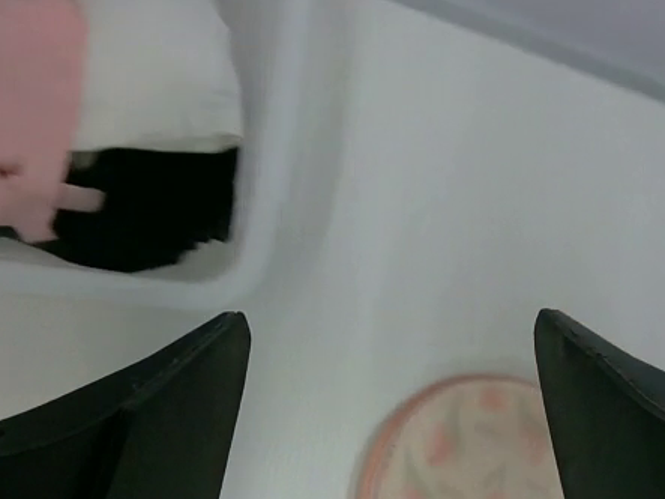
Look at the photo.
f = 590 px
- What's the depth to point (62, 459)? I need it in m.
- approx. 0.070 m
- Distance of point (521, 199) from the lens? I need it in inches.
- approx. 18.9 in
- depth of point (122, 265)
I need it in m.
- approx. 0.334 m
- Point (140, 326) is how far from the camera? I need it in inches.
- approx. 15.6 in
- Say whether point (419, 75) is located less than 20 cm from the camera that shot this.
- no
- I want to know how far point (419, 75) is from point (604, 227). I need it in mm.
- approx. 207 mm
